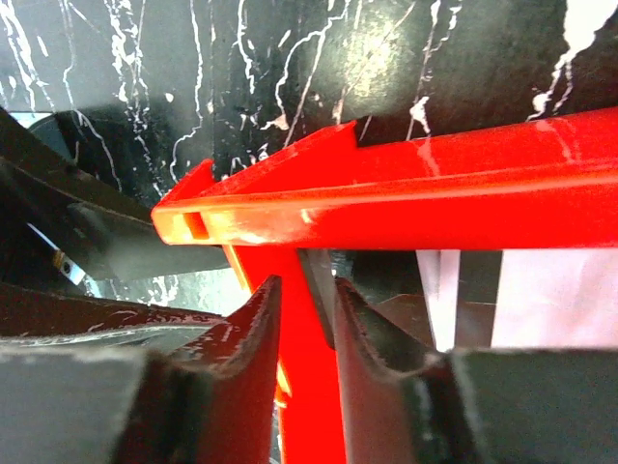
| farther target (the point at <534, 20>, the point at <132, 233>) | The point at <132, 233> |
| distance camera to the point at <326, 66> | 14cm |
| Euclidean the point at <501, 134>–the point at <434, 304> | 8cm |
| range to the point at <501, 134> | 11cm |
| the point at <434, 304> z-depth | 16cm |
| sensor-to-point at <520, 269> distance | 13cm |
